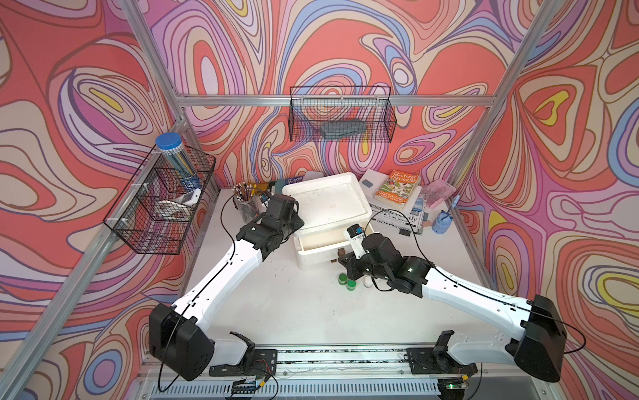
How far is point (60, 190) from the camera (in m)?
0.521
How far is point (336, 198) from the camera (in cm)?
87.8
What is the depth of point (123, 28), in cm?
71.1
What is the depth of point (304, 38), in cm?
78.4
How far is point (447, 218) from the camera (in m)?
0.976
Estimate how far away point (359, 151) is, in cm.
112.0
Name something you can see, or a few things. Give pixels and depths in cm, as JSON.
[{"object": "dark books behind cabinet", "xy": [298, 178], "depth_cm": 119.4}, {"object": "grey object in basket", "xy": [346, 127], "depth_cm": 101.9}, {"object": "white object in left basket", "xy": [180, 208], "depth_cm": 72.1}, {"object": "blue lid pencil tube", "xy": [170, 144], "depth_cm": 70.0}, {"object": "pink plastic bag", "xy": [434, 192], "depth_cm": 119.3}, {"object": "mesh pencil cup", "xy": [243, 192], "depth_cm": 99.7}]
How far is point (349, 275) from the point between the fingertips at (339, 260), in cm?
10.3
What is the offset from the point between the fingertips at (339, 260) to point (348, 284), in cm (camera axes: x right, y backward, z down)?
4.0, -10.5, 10.8
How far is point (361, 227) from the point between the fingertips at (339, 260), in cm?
16.1
